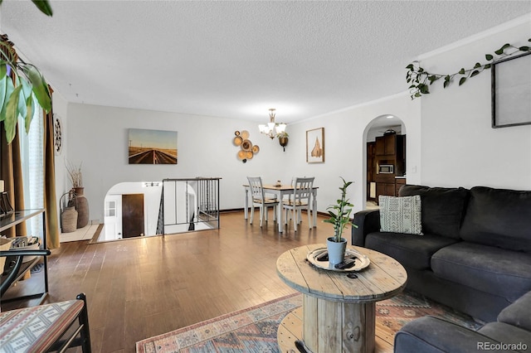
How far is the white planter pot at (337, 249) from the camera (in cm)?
158.0
